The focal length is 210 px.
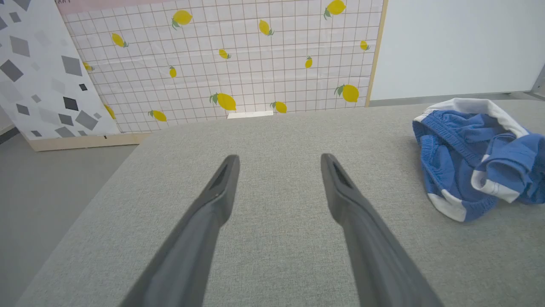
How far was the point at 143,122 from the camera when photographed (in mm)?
1019

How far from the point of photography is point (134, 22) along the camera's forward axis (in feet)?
2.55

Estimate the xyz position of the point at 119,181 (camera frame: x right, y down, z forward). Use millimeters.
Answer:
(-263, 63, 352)

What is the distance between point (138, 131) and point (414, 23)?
1.48 metres

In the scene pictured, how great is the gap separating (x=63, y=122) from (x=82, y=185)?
1.264 feet

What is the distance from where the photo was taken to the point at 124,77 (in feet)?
2.93

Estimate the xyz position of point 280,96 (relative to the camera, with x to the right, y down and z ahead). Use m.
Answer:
(0.043, -0.230, 0.972)

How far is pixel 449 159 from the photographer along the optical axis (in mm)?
269

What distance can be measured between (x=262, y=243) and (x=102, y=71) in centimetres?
105.4

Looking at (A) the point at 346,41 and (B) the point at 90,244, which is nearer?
(B) the point at 90,244

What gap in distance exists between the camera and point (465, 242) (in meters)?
0.21

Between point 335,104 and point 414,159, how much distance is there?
0.72 metres

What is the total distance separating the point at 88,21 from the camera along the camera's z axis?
2.513 ft

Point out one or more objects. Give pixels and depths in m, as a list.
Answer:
- garment (468, 154): 0.259 m
- lemon-print panel (233, 64): 0.882 m

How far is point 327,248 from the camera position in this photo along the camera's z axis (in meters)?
0.22

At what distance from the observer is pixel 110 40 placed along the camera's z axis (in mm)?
808

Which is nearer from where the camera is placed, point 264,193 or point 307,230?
point 307,230
